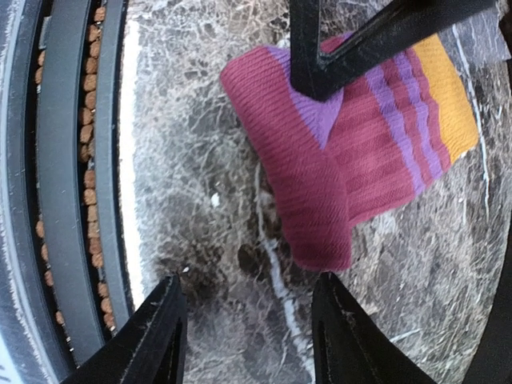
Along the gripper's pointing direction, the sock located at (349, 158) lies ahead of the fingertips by 2 inches.
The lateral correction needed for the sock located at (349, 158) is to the right.
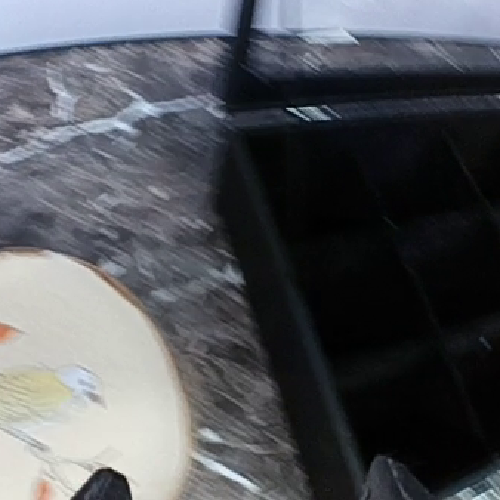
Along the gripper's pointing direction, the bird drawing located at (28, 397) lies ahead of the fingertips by 5 inches.
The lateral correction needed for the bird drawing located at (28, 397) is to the left.
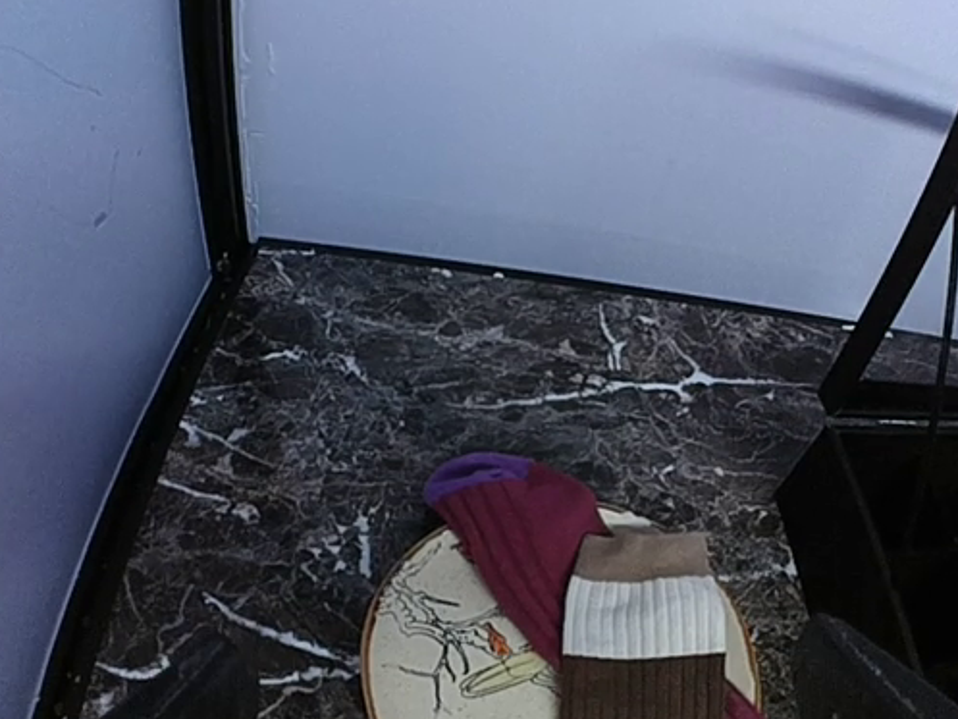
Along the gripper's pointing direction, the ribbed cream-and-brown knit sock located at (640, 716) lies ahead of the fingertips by 4 inches.
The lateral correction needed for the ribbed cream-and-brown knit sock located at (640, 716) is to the right.
